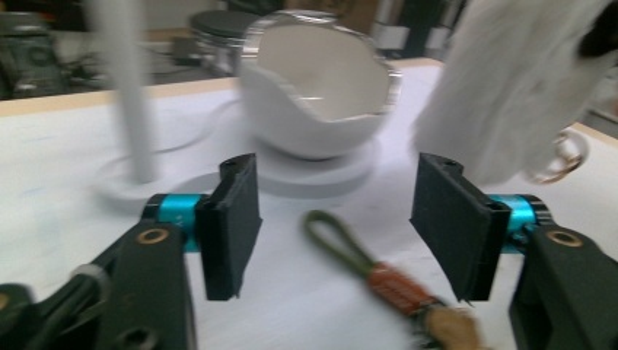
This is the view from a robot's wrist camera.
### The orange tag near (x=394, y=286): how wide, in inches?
Around 0.7 inches, I'd say.

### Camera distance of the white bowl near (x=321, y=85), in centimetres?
31.5 centimetres.

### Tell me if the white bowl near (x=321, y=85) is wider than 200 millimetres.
no

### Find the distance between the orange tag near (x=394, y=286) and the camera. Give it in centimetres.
Roughly 19.5 centimetres from the viewpoint.

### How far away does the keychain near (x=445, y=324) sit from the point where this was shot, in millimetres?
Depth: 177 millimetres.

